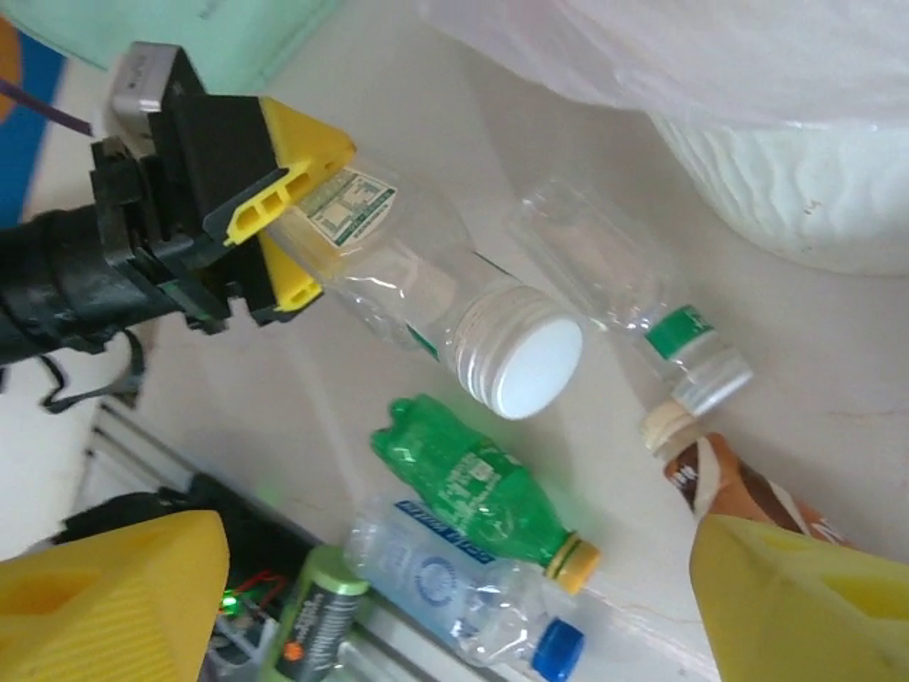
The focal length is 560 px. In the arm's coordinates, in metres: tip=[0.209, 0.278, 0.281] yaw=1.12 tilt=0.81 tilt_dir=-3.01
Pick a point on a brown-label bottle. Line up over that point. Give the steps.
Brown-label bottle: pixel (715, 482)
Where the gripper would land: (682, 475)
Gap right in the image ≈ 0.016 m
Gap up in the image ≈ -0.002 m
Image right, in the arm's axes = (cos(yaw), sin(yaw)) = (cos(1.12), sin(1.12)) = (0.436, 0.900)
Image up, in the arm's axes = (-sin(yaw), cos(yaw)) = (-0.900, 0.436)
Move = gap right × image right + gap up × image up = 0.016 × (0.436, 0.900) + (-0.002) × (-0.900, 0.436) = (0.009, 0.014) m
New position = tip + move = (0.209, 0.278) + (0.009, 0.014) = (0.218, 0.292) m
Length of the move = √(0.009² + 0.014²) = 0.017 m
Lined up before the move (within 0.02 m)? 0.017 < 0.02, so yes
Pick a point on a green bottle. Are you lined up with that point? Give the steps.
Green bottle: pixel (477, 489)
Where the gripper would land: (682, 475)
Gap right in the image ≈ -0.111 m
Gap up in the image ≈ -0.010 m
Image right, in the arm's axes = (cos(yaw), sin(yaw)) = (cos(1.12), sin(1.12)) = (0.436, 0.900)
Image up, in the arm's axes = (-sin(yaw), cos(yaw)) = (-0.900, 0.436)
Move = gap right × image right + gap up × image up = -0.111 × (0.436, 0.900) + (-0.010) × (-0.900, 0.436) = (-0.039, -0.104) m
New position = tip + move = (0.209, 0.278) + (-0.039, -0.104) = (0.170, 0.174) m
Length of the move = √((-0.039)² + (-0.104)²) = 0.111 m
Lined up (within 0.02 m)? 0.111 ≥ 0.02, so no
